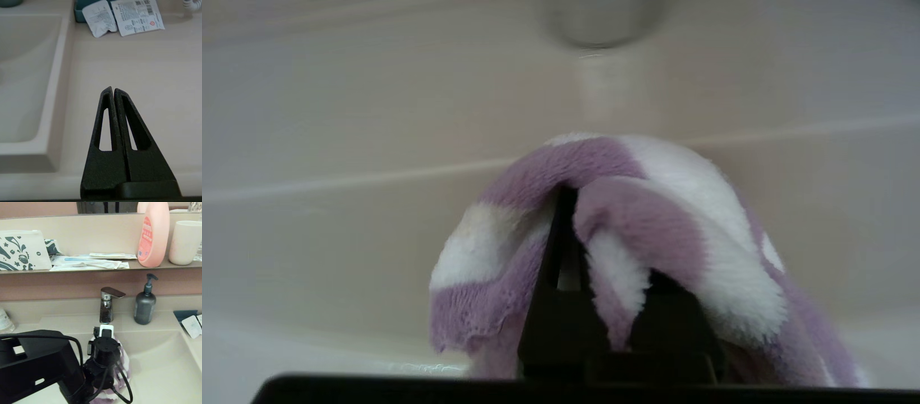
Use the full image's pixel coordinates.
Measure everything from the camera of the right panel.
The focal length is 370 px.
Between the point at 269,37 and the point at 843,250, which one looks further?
the point at 269,37

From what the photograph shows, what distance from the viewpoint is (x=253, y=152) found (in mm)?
192

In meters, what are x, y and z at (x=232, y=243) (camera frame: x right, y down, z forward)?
(-0.162, 0.018, 0.179)

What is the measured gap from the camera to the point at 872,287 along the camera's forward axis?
0.148 metres

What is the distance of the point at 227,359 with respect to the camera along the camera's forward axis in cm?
20.8

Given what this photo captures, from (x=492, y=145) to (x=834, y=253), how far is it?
14.5 cm

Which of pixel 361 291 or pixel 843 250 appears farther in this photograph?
pixel 361 291

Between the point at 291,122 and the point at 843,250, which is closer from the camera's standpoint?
the point at 843,250

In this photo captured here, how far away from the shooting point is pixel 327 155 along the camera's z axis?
0.180 metres

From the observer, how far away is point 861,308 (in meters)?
0.156

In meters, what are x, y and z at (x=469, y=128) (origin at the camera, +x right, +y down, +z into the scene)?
(-0.043, -0.037, 0.172)

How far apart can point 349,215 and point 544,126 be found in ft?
0.328

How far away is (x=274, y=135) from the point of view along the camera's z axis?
0.196 meters

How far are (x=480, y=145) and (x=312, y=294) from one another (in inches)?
4.84

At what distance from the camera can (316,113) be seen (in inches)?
7.78

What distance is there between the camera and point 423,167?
163 mm

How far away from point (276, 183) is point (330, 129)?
0.037 metres

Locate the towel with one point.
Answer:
(651,213)
